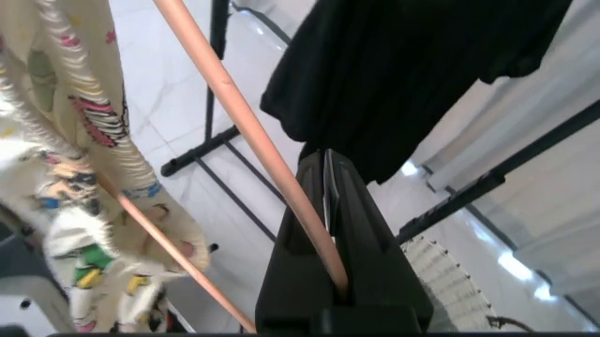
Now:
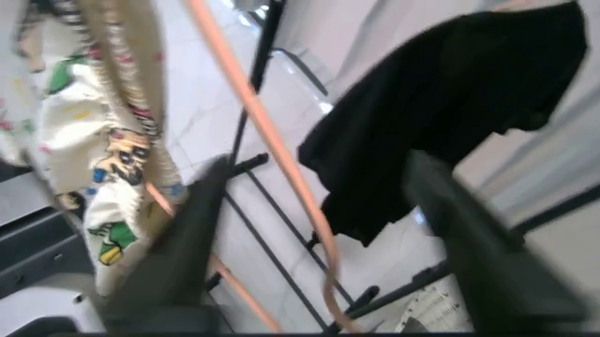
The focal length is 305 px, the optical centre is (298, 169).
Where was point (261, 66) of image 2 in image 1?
[220, 27]
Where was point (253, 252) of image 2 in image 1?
[241, 223]
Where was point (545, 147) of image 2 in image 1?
[524, 84]
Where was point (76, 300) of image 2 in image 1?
[22, 306]
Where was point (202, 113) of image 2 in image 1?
[169, 87]
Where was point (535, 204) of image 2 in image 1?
[517, 143]
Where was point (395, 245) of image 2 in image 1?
[383, 199]
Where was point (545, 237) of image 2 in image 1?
[524, 175]
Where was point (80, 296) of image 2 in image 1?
[26, 301]
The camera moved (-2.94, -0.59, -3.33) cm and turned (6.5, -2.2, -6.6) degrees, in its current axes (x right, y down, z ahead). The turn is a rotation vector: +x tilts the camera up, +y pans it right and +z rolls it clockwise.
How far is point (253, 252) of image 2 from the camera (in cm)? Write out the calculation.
Match in image 1: (241, 223)
Lens distortion: small
Corrected for the turn = (241, 223) rotated by (-6.5, 2.2, 6.6) degrees = (244, 253)
Parallax in x = 244 − 253 = -9 px, too small to triangulate
Depth ≈ 113.9 cm
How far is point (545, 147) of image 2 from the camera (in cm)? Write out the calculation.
Match in image 1: (524, 84)
Lens distortion: small
Corrected for the turn = (524, 84) rotated by (-6.5, 2.2, 6.6) degrees = (544, 145)
Parallax in y = 145 − 147 = -2 px, too small to triangulate
Depth ≈ 108.8 cm
